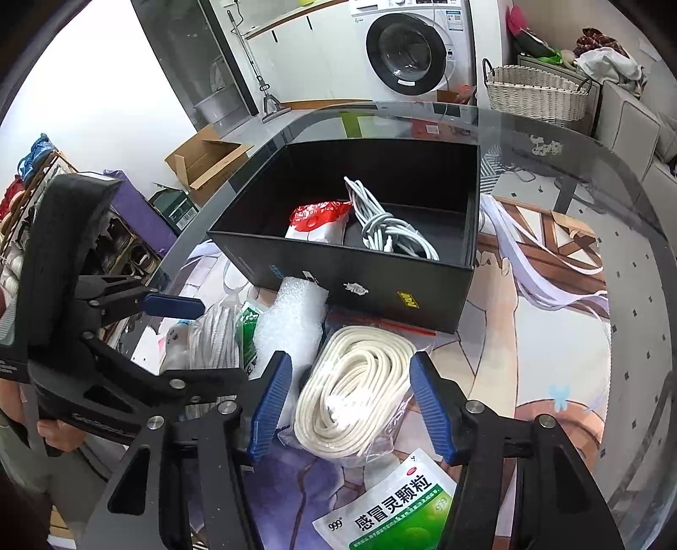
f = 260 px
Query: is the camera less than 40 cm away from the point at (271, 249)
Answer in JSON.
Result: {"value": true}
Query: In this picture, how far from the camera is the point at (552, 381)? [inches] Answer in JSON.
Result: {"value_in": 4.9}
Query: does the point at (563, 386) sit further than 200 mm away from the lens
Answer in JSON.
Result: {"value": false}
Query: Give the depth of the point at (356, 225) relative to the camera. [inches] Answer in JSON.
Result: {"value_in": 8.9}
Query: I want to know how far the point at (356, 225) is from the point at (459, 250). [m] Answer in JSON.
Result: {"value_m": 0.092}
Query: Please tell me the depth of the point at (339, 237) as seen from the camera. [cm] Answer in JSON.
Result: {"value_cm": 21.0}
